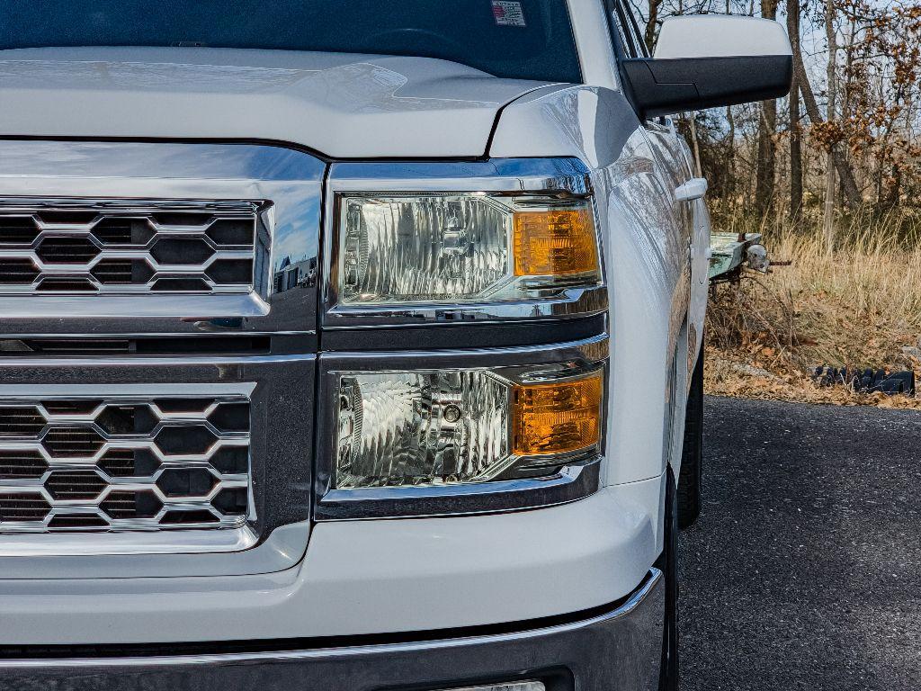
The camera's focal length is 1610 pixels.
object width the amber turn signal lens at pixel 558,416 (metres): 0.12
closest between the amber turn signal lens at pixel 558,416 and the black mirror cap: amber turn signal lens
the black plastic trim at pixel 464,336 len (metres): 0.36
